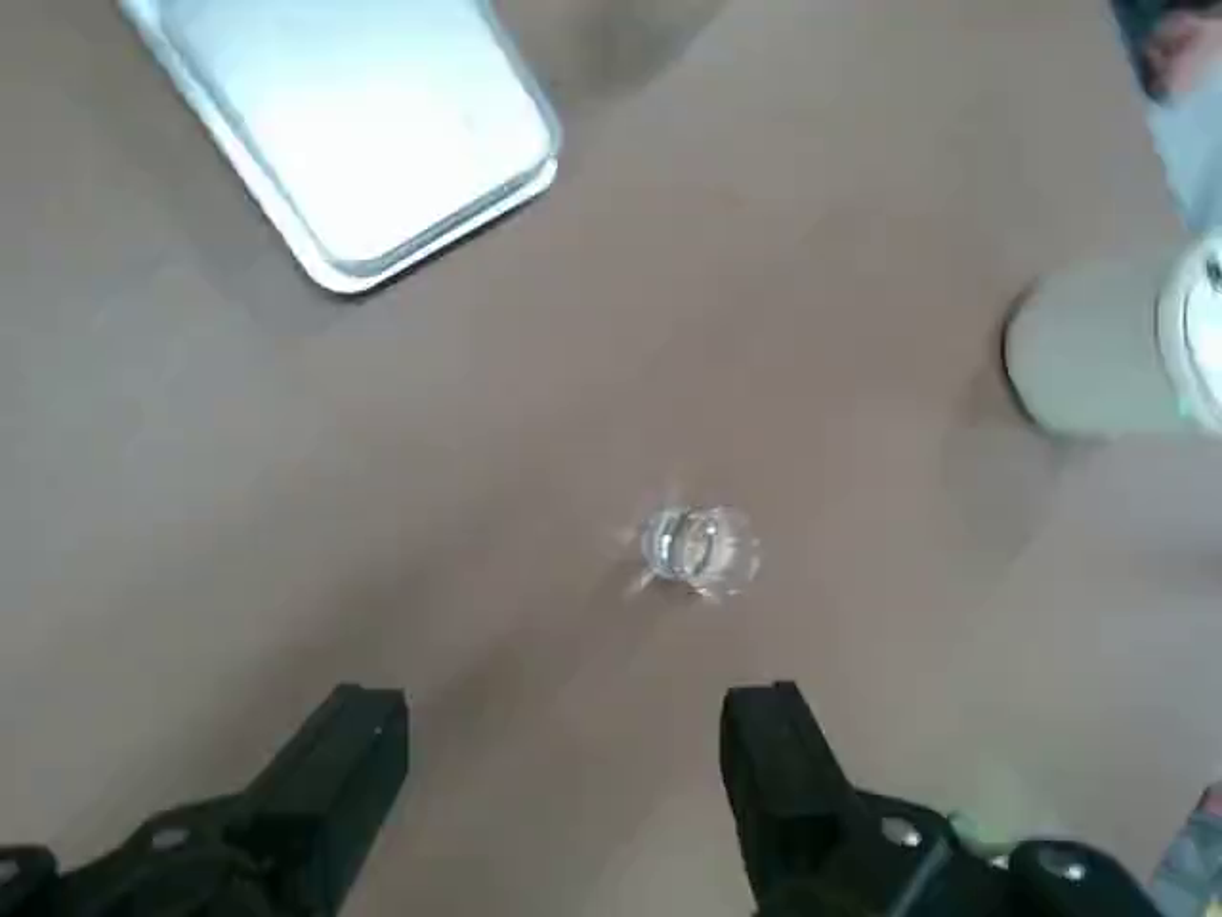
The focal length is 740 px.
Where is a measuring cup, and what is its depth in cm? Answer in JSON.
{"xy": [701, 551], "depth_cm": 45.2}
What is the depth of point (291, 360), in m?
0.369
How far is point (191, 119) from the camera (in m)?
0.348
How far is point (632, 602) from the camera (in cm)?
45.9
